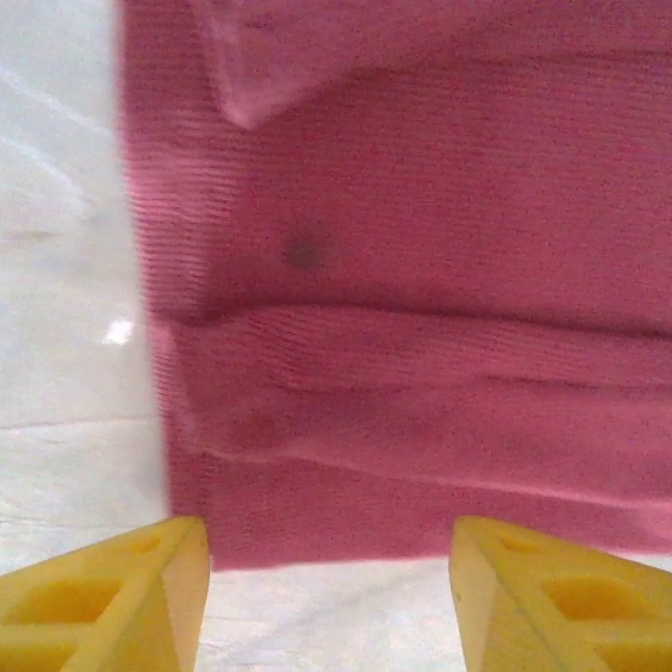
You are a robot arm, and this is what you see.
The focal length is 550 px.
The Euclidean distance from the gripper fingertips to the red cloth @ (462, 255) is 69 millimetres.
